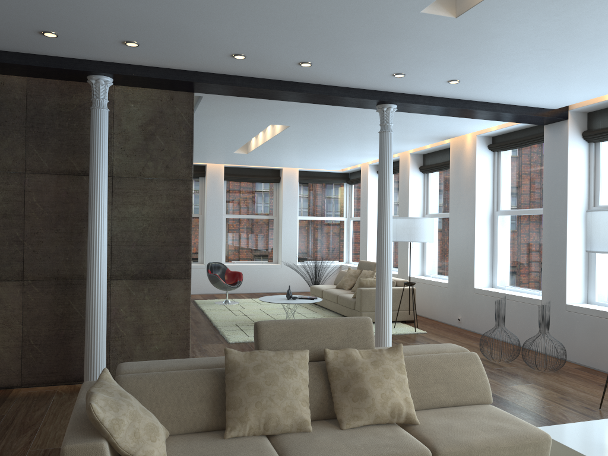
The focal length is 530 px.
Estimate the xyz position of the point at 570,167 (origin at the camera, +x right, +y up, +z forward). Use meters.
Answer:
(3.21, 0.73, 6.34)

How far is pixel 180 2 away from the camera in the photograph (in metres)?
3.46

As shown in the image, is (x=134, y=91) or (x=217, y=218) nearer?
(x=134, y=91)

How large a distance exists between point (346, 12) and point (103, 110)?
2517 mm

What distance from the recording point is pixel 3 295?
4856 millimetres

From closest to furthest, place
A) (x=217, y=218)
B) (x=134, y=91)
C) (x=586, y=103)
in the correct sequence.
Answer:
(x=134, y=91), (x=586, y=103), (x=217, y=218)

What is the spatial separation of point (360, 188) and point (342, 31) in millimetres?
9204

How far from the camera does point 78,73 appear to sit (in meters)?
4.76

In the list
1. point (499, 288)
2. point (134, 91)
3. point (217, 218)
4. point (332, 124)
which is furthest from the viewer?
point (217, 218)

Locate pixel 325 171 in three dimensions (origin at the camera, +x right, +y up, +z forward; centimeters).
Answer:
(55, 142, 1330)

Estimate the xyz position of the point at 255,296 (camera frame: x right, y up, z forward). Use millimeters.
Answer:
(-1092, -1547, 11881)

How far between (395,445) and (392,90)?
12.5 feet

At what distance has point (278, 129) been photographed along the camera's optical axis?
8147 millimetres

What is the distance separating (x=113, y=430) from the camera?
2.31m

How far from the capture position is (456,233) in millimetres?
8470

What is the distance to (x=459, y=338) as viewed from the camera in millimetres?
7550

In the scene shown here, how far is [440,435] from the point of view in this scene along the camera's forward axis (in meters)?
2.91

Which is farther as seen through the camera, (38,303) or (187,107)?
(187,107)

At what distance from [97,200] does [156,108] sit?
3.69ft

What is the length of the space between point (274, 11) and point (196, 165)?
29.7ft

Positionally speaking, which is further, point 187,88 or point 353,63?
point 187,88

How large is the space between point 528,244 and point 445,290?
5.77 ft

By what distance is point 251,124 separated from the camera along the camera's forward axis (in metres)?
7.48
